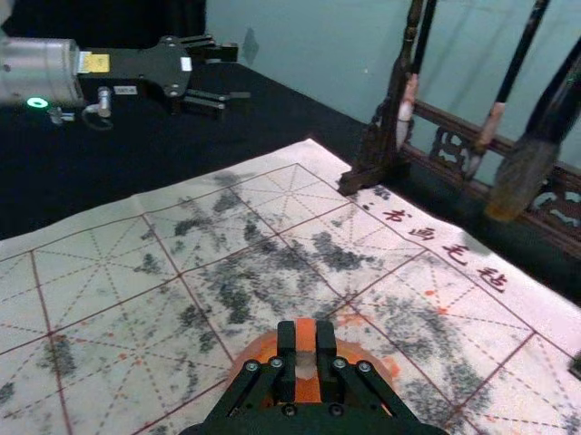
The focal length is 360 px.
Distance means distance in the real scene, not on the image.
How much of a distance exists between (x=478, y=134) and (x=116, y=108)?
525 millimetres

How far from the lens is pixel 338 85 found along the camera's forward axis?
0.574 meters

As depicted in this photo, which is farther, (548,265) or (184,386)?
(548,265)

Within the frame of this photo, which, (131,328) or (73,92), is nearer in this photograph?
(131,328)

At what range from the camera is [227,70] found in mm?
748

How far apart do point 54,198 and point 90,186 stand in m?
0.038

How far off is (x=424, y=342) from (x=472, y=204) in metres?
0.196

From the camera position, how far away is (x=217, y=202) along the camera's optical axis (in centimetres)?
38.6

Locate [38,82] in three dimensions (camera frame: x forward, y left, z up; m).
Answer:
(0.289, 0.204, 0.111)

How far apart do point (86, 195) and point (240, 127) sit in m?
0.235

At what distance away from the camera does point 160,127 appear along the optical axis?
1.722 feet

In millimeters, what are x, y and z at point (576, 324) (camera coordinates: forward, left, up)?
(267, -218, -81)

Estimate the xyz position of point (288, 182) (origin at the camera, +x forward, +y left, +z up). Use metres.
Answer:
(0.419, 0.000, 0.041)

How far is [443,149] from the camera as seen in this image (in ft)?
1.095

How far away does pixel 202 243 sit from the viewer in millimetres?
335

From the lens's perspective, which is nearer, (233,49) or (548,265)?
(548,265)

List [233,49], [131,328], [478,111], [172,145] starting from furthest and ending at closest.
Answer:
[172,145]
[478,111]
[233,49]
[131,328]

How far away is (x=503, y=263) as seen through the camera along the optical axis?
31.5 cm

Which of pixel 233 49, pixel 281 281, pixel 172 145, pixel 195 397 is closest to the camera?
pixel 195 397

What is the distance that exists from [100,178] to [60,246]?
0.116 meters

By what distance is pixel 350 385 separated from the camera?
0.125m

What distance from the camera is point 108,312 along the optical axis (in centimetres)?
27.2

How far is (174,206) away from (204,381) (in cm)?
19.8
